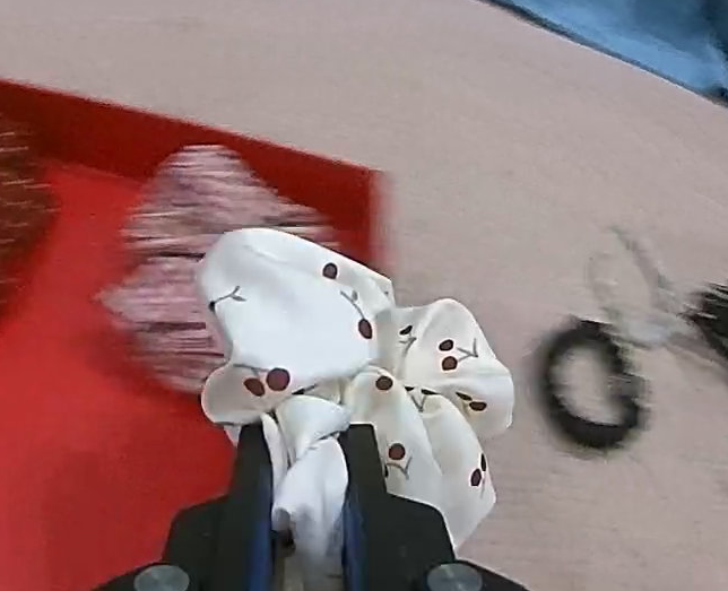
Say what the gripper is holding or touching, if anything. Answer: The gripper is holding a white scrunchie with a cherry print.
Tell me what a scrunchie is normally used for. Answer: Tying back hair
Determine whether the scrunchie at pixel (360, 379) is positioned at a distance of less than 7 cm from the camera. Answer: no
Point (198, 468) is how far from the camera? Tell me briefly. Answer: 19.8 cm or so.
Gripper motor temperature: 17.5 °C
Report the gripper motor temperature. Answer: 17.5 °C
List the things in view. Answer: Scrunchies, a red tray, a black ring, a clear loop, blue material
